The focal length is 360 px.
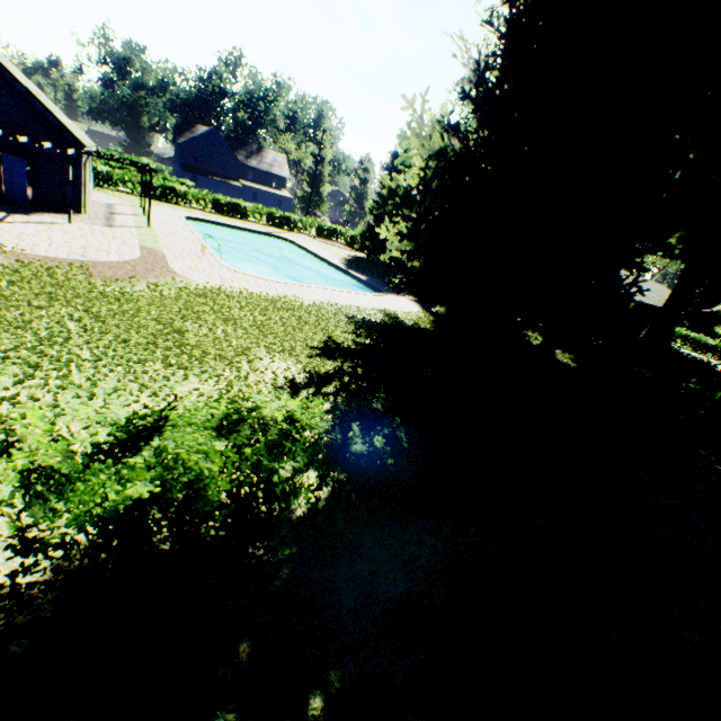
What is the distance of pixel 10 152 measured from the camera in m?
17.4

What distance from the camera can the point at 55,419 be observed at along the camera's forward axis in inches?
216

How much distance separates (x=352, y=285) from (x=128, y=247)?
557 inches

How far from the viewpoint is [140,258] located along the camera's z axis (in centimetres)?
1499

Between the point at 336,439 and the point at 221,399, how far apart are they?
4.40 feet

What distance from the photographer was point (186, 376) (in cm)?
751

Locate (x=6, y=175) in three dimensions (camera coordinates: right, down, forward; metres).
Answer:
(-17.35, -9.08, 17.66)

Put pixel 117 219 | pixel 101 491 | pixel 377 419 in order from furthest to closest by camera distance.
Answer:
pixel 117 219, pixel 377 419, pixel 101 491

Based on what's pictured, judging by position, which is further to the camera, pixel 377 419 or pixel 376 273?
pixel 376 273

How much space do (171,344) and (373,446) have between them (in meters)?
6.57

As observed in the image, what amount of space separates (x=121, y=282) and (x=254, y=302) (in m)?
4.21

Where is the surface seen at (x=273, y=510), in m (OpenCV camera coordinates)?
(-0.89, 1.54, 3.69)

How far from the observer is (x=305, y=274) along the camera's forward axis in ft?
108

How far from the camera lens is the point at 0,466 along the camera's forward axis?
452 centimetres

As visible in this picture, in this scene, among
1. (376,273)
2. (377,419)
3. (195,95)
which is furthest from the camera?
(195,95)

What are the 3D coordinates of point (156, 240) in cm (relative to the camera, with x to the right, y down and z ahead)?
(-1081, -634, 1906)

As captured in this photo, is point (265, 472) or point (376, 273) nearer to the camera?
point (265, 472)

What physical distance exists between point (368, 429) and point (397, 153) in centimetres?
3609

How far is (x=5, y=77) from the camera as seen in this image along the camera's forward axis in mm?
16312

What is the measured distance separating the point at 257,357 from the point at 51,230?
43.4ft

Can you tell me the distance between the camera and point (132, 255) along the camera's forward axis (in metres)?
15.1

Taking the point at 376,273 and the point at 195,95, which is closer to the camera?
the point at 376,273

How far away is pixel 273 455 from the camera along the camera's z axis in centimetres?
342
